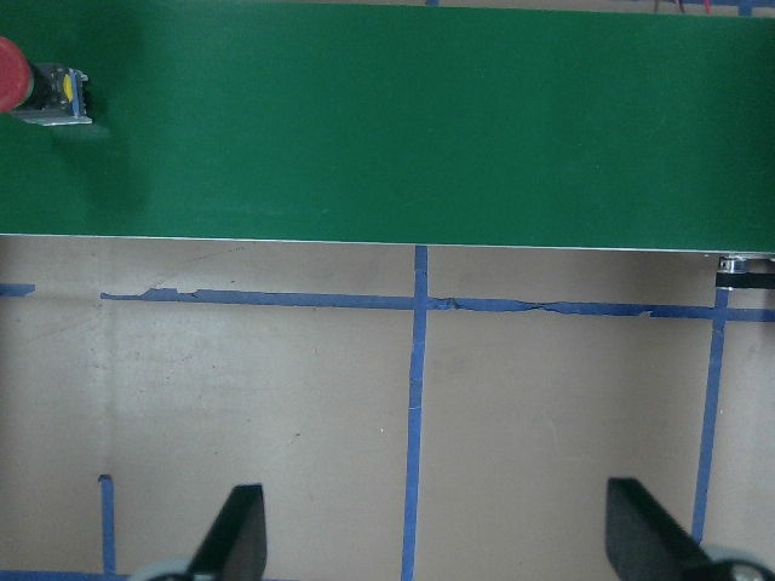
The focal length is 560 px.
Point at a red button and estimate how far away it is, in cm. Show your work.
Position in the image: (15, 67)
Edges: (15, 46), (15, 107)
Size in pixels = 107 - 46 = 61 px
True size ≈ 3.2 cm
Distance = focal length * true size / size in pixels = 560 * 3.2 / 61 = 29.4 cm
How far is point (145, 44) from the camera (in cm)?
35.4
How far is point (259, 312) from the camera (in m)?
0.440
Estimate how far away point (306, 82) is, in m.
0.357
